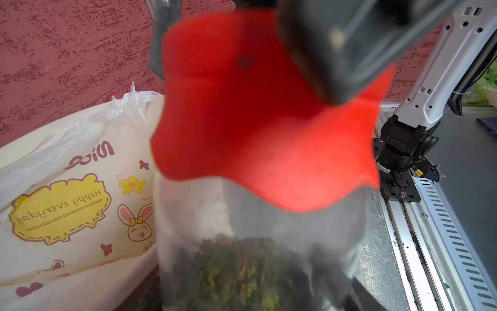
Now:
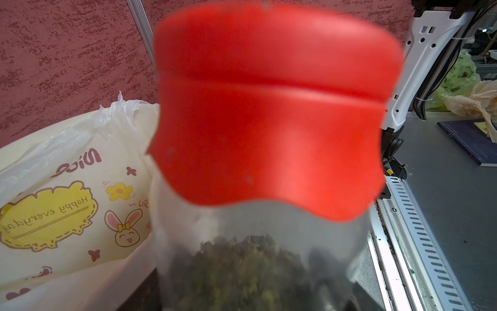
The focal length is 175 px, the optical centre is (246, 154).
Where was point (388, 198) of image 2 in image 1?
[417, 202]
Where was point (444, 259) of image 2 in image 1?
[486, 274]
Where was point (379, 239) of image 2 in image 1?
[406, 247]
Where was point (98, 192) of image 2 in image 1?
[111, 185]
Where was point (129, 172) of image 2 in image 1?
[142, 166]
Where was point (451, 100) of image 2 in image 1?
[495, 93]
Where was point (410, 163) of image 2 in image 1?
[444, 163]
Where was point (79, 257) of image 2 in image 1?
[92, 251]
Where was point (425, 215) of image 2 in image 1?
[462, 223]
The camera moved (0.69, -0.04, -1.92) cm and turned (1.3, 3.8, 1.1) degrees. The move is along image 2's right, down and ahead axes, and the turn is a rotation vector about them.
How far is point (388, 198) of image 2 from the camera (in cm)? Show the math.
Match in image 1: (417, 202)
Lens distortion: small
Corrected for the turn = (417, 202) rotated by (-1.3, -3.8, -1.1) degrees = (397, 200)
Disparity in x = 397 − 388 = 9 px, too small to triangulate
Estimated depth ≈ 43.8 cm
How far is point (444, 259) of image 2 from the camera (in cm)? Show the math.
Match in image 1: (486, 274)
Lens distortion: small, but non-square pixels can throw off triangulation
Estimated depth ≈ 34.2 cm
